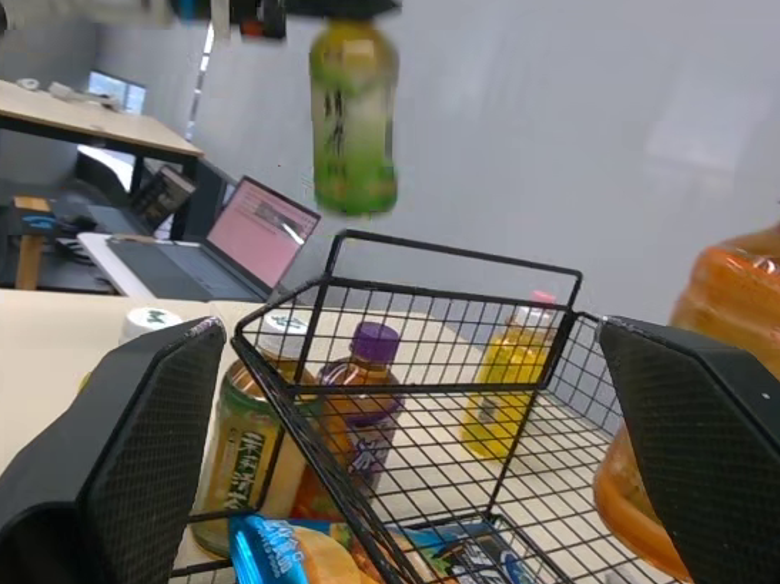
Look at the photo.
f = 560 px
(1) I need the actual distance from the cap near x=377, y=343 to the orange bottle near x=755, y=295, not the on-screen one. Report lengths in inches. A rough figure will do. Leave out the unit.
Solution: 9
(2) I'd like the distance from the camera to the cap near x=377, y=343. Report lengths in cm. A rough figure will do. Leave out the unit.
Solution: 36
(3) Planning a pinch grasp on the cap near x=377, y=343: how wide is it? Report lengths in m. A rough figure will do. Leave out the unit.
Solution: 0.03
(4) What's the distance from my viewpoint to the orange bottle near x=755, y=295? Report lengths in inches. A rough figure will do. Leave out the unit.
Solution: 7
